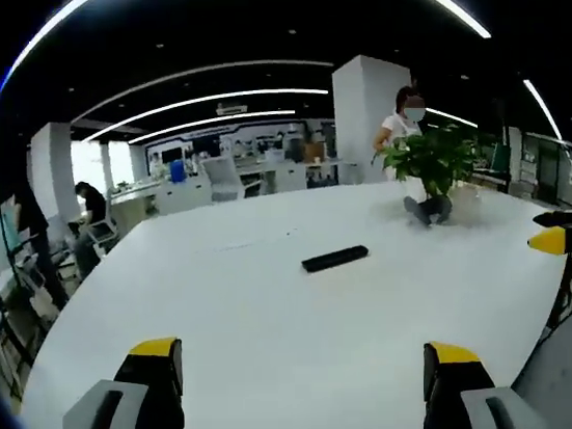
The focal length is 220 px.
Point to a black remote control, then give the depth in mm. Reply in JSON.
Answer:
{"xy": [335, 259], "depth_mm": 444}

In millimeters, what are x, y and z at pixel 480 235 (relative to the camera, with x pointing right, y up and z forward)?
(565, -47, 455)

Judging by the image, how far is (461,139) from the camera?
0.549 meters

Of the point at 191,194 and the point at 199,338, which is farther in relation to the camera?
the point at 191,194

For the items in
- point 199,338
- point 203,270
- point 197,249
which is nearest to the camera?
point 199,338

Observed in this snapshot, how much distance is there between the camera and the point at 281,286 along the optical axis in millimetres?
391

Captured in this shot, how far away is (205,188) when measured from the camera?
2467 mm

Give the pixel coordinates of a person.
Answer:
(404,133)

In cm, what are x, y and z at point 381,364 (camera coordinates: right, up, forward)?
(11.2, -17.8, 20.0)

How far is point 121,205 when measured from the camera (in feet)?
8.163

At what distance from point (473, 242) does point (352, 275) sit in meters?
0.383

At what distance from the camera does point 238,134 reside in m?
4.889

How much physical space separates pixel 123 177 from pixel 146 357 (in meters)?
5.475

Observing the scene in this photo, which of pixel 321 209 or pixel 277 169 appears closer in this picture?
pixel 321 209

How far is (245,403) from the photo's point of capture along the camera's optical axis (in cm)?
17.3

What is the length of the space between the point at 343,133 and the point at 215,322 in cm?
347.8

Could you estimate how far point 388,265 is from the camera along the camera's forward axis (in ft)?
1.337

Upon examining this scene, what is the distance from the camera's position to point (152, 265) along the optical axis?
523 millimetres

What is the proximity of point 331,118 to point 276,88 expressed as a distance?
1711 mm

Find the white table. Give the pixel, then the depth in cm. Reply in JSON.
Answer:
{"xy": [274, 320], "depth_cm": 30.6}
